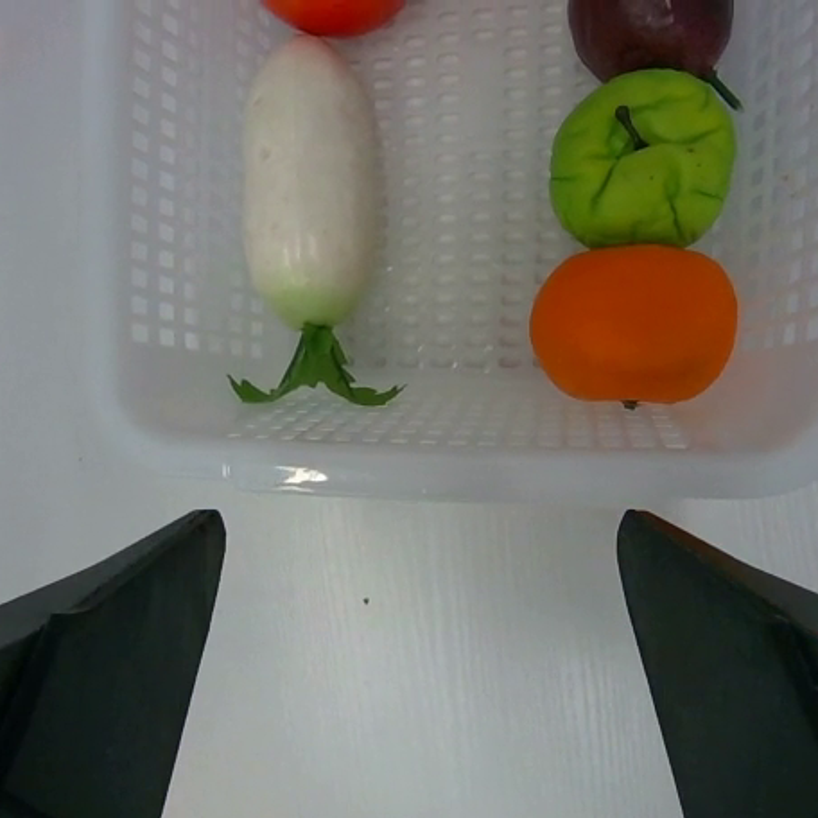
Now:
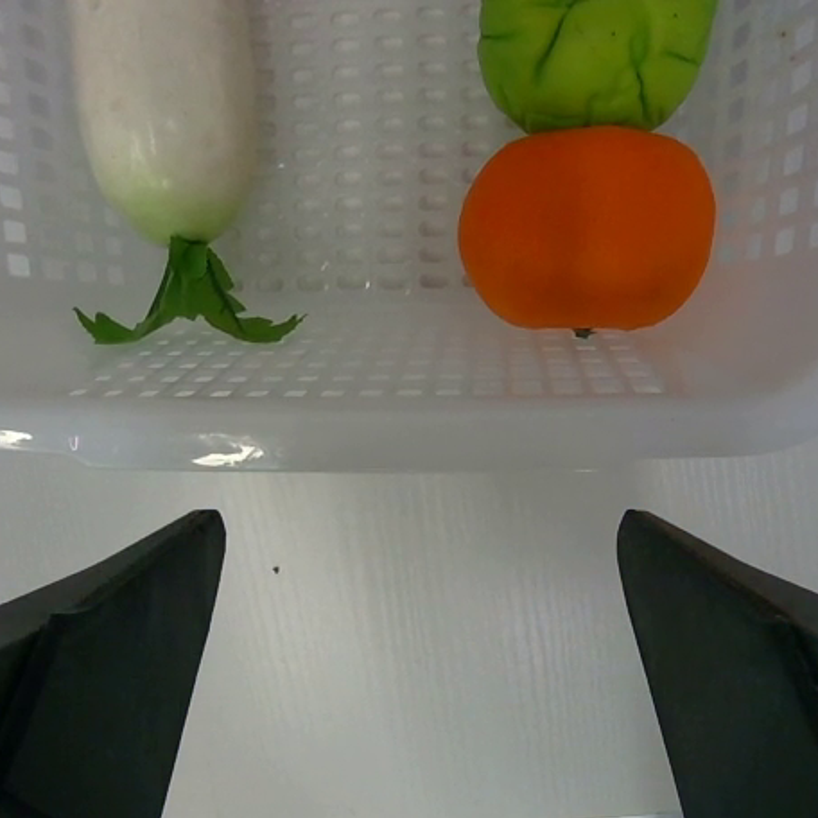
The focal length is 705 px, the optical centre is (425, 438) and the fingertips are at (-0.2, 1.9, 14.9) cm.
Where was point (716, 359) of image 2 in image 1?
[735, 425]
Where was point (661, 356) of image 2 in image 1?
[692, 423]
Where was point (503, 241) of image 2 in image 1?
[565, 329]
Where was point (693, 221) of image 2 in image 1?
[719, 317]
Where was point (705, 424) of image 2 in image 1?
[719, 472]
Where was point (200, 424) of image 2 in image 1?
[325, 460]
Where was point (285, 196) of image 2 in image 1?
[392, 293]
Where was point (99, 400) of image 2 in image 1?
[249, 441]
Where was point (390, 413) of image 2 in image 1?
[472, 457]
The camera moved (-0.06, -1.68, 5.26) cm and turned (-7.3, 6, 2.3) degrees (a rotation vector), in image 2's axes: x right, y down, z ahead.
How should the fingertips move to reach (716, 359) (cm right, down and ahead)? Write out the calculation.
Same point in image 1: (735, 425)
Lens distortion: small
Corrected for the turn = (735, 425) rotated by (7.3, -6, -2.3) degrees = (651, 326)
Disparity in x = 651 - 716 = -65 px
Pixels from centre = 651 - 425 = 226 px
Depth = (focal length * move right - pixels from centre * move ahead) / disparity = (705 * (-0.06) - 226 * 5.26) / (-65) = (-42.3 - 1188.76) / (-65) = -1231.06 / (-65) = 18.9 cm
Right of the camera = (x - centre x) * depth / focal length = (716 - 425) * 18.9 / 705 = 7.8 cm
Down from the camera = (y - centre y) * depth / focal length = (359 - 438) * 18.9 / 705 = -2.1 cm
Offset = (right, down, depth) - fingertips = (7.8, -2.1, 18.9) - (-0.2, 1.9, 14.9) = (8.0, -4.0, 4.0) cm
If I closed now, would that point be between the fingertips? no
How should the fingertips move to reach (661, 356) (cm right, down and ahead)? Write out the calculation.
Same point in image 1: (692, 423)
Lens distortion: small
Corrected for the turn = (692, 423) rotated by (7.3, -6, -2.3) degrees = (610, 325)
Disparity in x = 610 - 661 = -51 px
Pixels from centre = 610 - 425 = 185 px
Depth = (focal length * move right - pixels from centre * move ahead) / disparity = (705 * (-0.06) - 185 * 5.26) / (-51) = (-42.3 - 973.1) / (-51) = -1015.4 / (-51) = 19.9 cm
Right of the camera = (x - centre x) * depth / focal length = (661 - 425) * 19.9 / 705 = 6.7 cm
Down from the camera = (y - centre y) * depth / focal length = (356 - 438) * 19.9 / 705 = -2.3 cm
Offset = (right, down, depth) - fingertips = (6.7, -2.3, 19.9) - (-0.2, 1.9, 14.9) = (6.9, -4.2, 5.0) cm
If I closed now, would that point be between the fingertips? no
